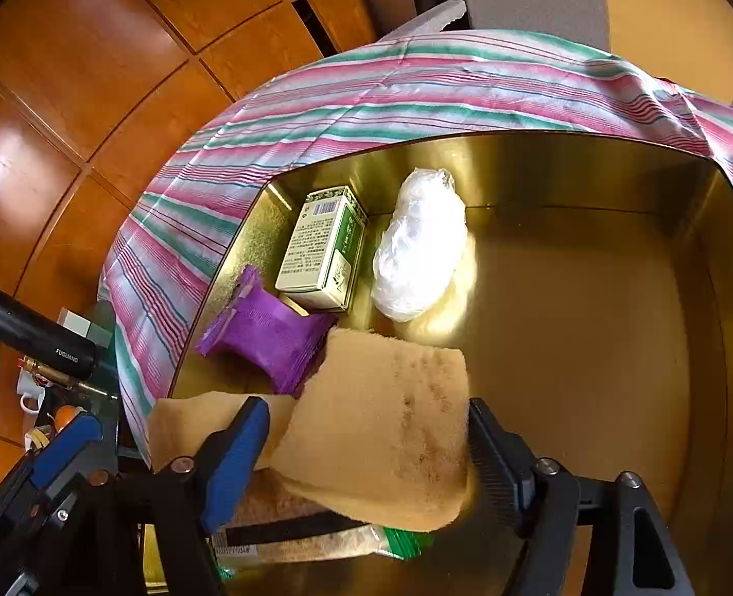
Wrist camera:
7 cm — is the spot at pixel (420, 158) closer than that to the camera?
no
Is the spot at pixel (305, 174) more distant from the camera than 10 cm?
yes
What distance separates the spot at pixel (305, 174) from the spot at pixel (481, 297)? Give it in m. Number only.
0.128
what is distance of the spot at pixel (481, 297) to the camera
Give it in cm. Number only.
15.3
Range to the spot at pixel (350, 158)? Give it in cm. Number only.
17.1
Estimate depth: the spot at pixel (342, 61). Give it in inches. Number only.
15.1
